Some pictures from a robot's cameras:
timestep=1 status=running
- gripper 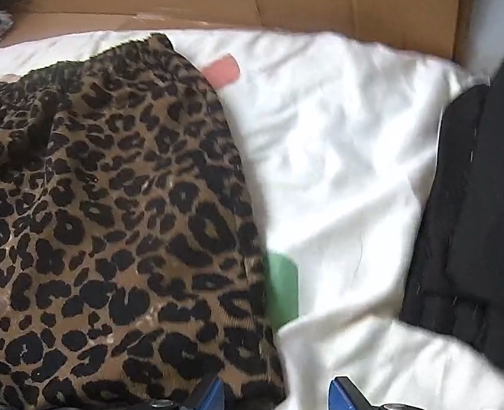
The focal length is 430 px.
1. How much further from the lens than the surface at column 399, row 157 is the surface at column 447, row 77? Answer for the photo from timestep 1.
around 2.0 inches
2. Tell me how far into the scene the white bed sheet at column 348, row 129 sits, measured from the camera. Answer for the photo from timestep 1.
around 12.9 inches
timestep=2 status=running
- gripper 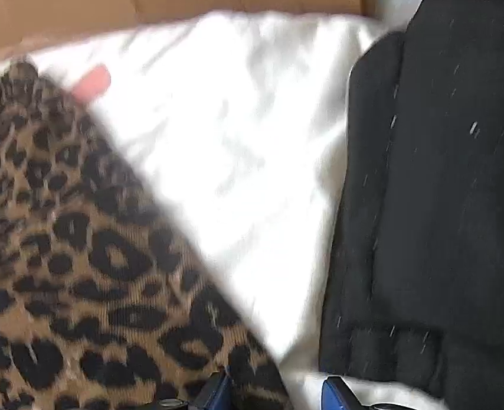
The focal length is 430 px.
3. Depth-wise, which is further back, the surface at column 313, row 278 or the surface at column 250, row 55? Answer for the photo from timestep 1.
the surface at column 250, row 55
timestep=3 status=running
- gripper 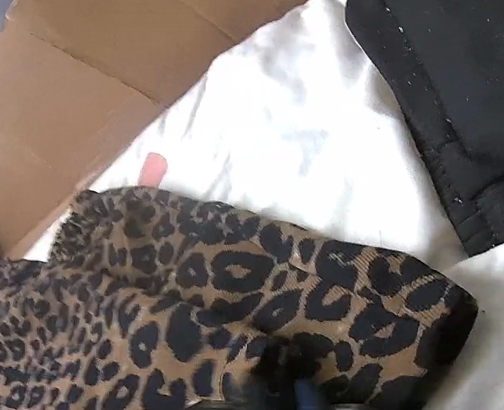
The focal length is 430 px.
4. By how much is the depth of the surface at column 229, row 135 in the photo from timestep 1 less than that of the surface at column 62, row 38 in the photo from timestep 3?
2.7 inches
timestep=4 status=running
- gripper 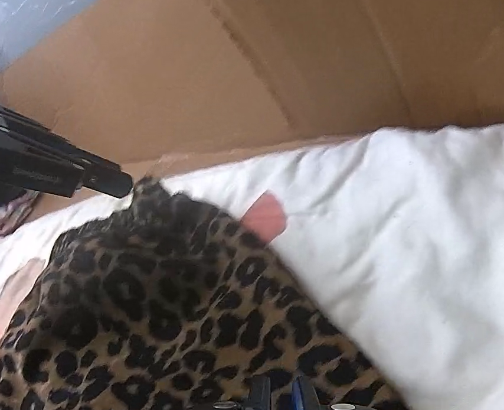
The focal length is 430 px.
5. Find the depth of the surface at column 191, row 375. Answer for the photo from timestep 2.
around 6.7 inches
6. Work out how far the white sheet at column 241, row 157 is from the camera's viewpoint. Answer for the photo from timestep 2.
around 9.9 inches
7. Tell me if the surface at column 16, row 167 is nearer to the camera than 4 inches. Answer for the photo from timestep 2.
no
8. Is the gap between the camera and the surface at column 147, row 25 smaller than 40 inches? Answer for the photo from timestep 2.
yes
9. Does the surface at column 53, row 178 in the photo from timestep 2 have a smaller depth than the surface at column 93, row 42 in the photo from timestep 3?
yes
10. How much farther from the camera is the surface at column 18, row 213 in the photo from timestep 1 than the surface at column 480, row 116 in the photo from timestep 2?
5.1 inches
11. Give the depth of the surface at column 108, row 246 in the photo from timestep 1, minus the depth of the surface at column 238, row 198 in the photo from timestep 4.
-3.0 inches
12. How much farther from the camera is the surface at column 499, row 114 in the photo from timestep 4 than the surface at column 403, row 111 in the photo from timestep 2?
3.0 inches
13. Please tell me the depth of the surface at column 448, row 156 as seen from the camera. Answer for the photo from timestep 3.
around 6.5 inches
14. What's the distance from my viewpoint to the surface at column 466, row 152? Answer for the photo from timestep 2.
around 7.4 inches
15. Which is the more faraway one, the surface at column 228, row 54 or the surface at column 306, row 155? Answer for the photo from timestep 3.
the surface at column 228, row 54
